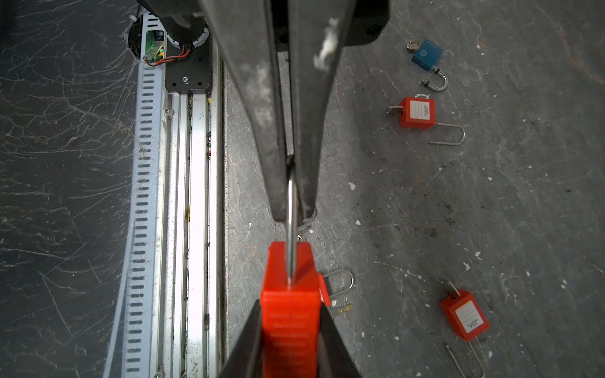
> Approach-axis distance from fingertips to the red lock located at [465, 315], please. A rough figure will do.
I'd say 0.12 metres.
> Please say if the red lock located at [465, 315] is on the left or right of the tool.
The answer is right.
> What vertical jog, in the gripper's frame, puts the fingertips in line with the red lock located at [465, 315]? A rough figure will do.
Move 0.18 metres down.
